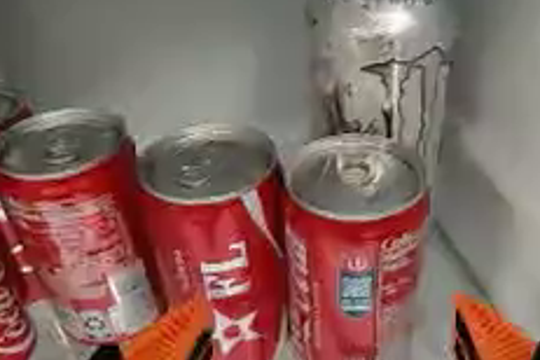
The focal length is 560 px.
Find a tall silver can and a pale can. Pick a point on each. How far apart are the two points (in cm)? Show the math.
Tall silver can: at (382, 17), depth ≈ 21.5 cm
Pale can: at (356, 185), depth ≈ 20.4 cm
Difference in the image plane ≈ 6.6 cm
Depth difference = 21.5 − 20.4 = 1.1 cm
Total distance = √(difference in the image plane² + depth difference²) = √(6.6² + 1.1²) = 6.7 cm
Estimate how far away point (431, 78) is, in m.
0.232
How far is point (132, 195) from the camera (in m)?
0.237
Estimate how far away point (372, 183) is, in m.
0.205
